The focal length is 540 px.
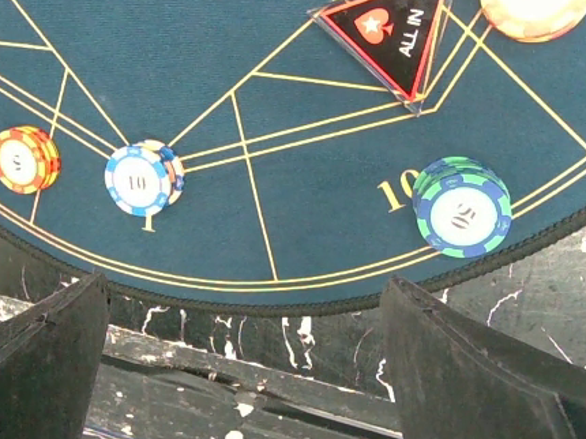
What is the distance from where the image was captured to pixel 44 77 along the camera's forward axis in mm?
299

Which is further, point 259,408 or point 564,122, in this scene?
point 259,408

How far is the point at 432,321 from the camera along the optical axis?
0.11 m

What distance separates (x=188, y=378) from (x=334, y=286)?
13.4cm

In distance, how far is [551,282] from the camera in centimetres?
27.6

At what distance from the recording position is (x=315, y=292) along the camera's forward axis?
305 mm

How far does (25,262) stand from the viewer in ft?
1.17

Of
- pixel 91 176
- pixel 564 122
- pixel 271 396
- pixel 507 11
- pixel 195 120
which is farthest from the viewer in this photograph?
pixel 271 396

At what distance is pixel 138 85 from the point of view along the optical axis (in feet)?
0.94

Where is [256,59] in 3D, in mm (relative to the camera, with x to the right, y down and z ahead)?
(-18, -80, 267)

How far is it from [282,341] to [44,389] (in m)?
0.23

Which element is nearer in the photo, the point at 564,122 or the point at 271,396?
the point at 564,122

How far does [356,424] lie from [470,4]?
24.9 centimetres

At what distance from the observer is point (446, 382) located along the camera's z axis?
0.335 feet

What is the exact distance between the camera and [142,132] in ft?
0.97

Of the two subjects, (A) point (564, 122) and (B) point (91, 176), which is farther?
(B) point (91, 176)

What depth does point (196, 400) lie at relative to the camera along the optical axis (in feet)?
1.20

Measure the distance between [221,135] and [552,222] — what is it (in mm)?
169

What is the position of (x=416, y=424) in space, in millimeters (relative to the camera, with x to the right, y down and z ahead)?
(27, 45, 120)

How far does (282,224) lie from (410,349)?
0.18 m

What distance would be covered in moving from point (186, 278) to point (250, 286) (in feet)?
0.14

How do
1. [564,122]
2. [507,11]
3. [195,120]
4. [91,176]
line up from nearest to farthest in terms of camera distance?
1. [507,11]
2. [564,122]
3. [195,120]
4. [91,176]

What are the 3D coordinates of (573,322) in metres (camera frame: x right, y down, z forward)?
(0.140, 0.052, 0.280)
